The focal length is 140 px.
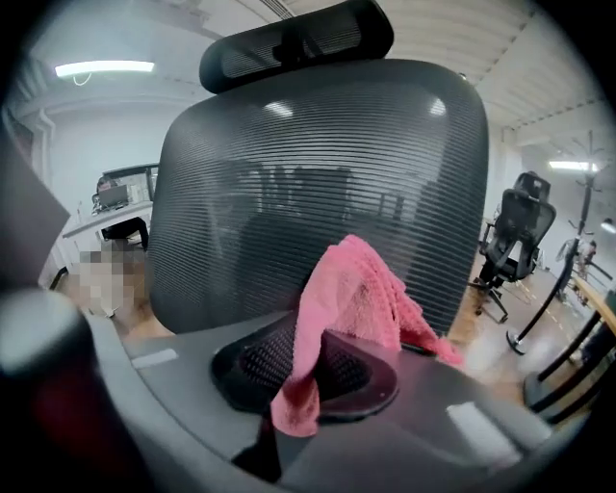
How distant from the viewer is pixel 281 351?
74 mm

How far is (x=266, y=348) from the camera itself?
0.06 m

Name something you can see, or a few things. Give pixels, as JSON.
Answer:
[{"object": "headrest", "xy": [298, 43]}, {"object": "pink cloth", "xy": [356, 298]}]

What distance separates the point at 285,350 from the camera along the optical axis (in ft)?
0.26

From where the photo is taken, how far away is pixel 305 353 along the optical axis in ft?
0.25

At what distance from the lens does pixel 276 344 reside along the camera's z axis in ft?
0.23
